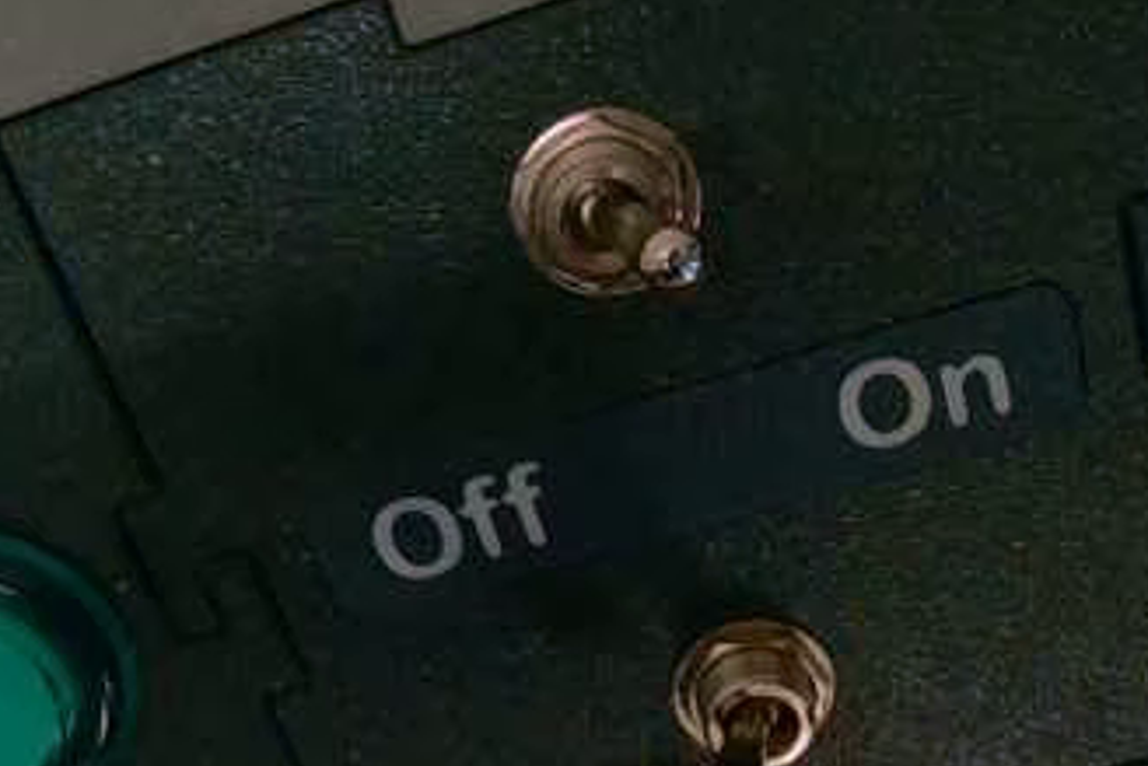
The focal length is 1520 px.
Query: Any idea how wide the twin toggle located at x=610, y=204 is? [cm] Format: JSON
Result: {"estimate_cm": 1.7}
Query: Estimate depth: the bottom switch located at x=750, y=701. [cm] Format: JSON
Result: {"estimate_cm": 15.5}
